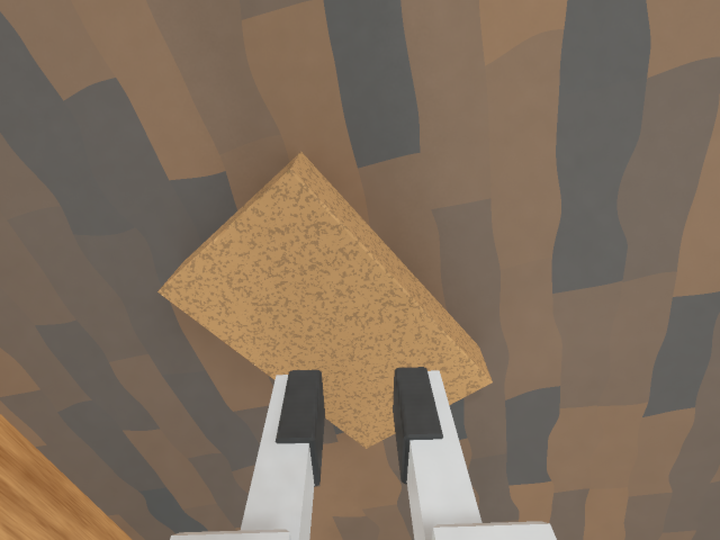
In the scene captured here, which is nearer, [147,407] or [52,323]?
[52,323]

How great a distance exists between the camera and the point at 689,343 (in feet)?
0.650

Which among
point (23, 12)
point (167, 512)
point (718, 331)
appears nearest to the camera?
point (23, 12)

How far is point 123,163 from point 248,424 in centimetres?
16.3

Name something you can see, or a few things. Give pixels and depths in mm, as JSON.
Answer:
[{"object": "box", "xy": [323, 302], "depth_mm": 156}]

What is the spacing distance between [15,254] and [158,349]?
7.7 cm

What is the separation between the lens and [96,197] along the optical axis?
0.162 m

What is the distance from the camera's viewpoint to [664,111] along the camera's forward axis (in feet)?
0.467

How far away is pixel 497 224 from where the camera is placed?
0.544 ft

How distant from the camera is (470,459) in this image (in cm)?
25.0

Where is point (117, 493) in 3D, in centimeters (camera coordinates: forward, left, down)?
(27.5, 17.5, 16.1)

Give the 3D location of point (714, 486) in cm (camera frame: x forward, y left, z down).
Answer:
(26.2, -24.4, 14.9)

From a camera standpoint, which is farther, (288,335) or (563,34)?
(288,335)

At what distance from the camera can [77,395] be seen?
0.224m

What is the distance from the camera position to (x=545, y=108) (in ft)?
0.467

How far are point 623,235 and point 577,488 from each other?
0.646 ft

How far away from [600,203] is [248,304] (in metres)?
0.154

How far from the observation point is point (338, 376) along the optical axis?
0.579 feet
